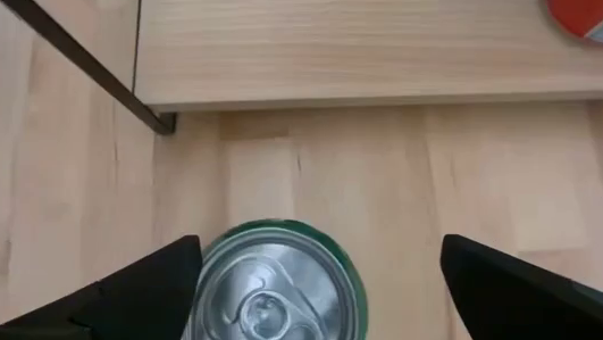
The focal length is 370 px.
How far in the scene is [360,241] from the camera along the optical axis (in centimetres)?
23.2

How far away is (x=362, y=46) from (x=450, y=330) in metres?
0.18

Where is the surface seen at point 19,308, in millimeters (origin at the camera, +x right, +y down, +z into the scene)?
(-176, 86, 219)

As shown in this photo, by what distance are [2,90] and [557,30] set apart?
369 millimetres

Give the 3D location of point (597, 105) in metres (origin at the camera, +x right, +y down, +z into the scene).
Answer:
(0.204, -0.044, 0.260)

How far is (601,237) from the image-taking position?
23.6cm

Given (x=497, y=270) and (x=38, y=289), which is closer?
(x=497, y=270)

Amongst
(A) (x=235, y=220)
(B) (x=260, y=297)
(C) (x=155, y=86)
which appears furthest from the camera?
(A) (x=235, y=220)

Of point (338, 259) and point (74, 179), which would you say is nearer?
point (338, 259)

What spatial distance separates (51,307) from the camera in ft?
0.20

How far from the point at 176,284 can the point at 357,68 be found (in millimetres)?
171

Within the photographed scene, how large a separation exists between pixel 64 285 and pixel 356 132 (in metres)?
0.21

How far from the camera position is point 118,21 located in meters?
0.27

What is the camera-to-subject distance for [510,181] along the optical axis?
245mm

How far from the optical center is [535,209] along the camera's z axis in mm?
240

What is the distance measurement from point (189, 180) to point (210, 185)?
0.049 ft

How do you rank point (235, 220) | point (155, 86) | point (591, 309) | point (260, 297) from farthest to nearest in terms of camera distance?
point (235, 220) > point (155, 86) > point (260, 297) > point (591, 309)

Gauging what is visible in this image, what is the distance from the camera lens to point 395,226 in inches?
9.26

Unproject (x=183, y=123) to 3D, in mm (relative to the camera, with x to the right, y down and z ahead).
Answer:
(-81, -32, 252)

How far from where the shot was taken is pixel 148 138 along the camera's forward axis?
0.25m

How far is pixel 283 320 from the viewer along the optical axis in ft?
0.34

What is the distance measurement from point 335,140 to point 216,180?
8.4 centimetres

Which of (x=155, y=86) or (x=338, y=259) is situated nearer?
(x=338, y=259)
